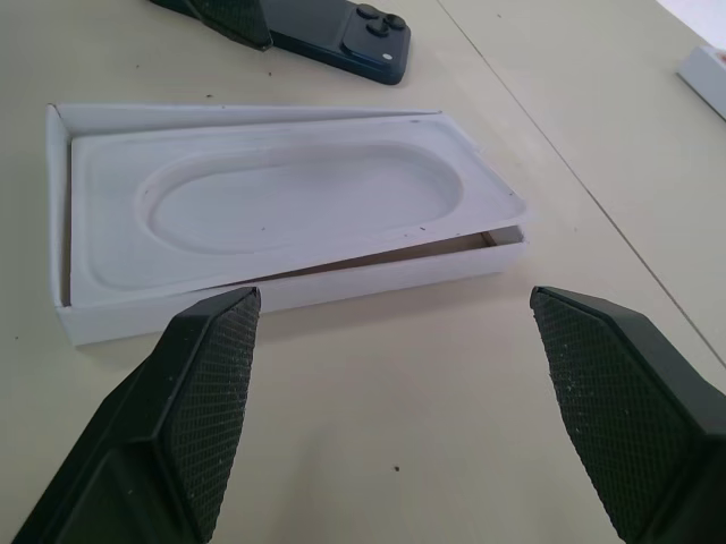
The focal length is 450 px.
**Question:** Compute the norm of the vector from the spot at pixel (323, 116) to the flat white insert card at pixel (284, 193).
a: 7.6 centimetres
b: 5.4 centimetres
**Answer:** b: 5.4 centimetres

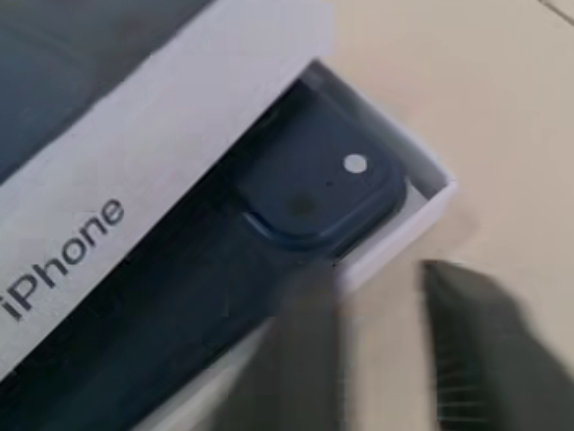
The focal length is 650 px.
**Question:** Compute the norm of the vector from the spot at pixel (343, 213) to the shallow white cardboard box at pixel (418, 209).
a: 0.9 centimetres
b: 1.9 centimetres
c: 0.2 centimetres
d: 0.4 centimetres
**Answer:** b: 1.9 centimetres

